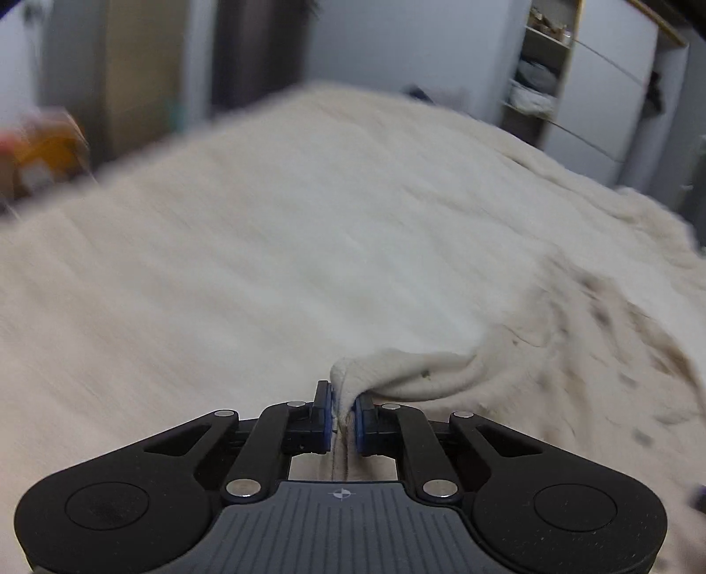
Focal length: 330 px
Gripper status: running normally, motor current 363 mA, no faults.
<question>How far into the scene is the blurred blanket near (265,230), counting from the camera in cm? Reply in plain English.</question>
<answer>That's 38.0 centimetres.</answer>
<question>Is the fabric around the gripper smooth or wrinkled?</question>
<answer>Wrinkled and bunched up</answer>
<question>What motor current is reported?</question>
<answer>363 mA</answer>
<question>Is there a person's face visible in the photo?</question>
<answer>No, there is no face visible in the photo.</answer>
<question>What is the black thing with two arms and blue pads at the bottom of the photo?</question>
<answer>It is a gripper.</answer>
